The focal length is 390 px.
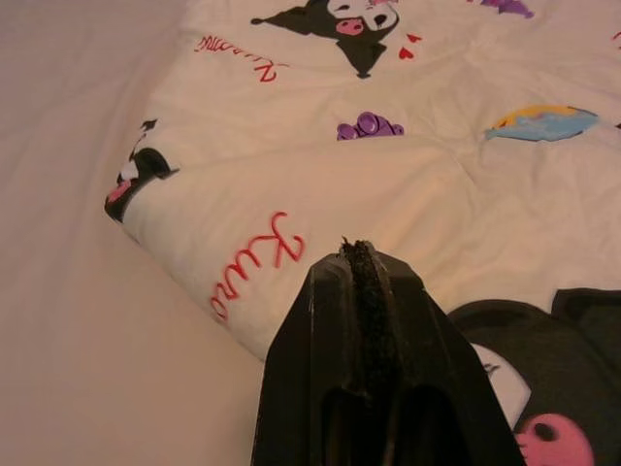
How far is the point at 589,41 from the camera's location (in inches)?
20.58

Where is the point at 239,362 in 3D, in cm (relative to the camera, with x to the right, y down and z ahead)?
(-5.9, 11.1, 34.0)

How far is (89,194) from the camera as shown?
46.5cm

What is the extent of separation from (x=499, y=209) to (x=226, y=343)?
246mm

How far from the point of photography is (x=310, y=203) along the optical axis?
313 mm

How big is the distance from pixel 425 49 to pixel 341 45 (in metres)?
0.114

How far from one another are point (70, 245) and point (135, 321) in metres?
0.130

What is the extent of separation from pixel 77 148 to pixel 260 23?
0.305 m

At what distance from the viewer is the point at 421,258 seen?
0.272m

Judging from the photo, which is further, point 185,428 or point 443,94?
point 443,94

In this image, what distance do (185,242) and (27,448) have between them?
0.201 m

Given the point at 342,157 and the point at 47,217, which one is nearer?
the point at 342,157

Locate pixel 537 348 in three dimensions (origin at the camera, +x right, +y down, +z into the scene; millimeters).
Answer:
(130, 66, 226)

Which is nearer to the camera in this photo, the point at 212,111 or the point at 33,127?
the point at 212,111

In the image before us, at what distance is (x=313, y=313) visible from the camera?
73 mm

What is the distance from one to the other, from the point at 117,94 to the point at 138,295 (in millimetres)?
340

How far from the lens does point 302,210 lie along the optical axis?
0.311m

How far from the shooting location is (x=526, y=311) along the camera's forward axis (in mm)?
239

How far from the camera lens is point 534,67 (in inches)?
19.98

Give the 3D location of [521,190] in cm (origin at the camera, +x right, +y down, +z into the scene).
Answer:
(15.8, -3.0, 29.4)

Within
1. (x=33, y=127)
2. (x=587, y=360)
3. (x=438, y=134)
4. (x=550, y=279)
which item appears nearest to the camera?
(x=587, y=360)

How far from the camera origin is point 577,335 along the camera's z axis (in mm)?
226

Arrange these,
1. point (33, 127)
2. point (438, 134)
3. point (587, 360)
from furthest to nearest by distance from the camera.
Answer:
point (33, 127) > point (438, 134) > point (587, 360)
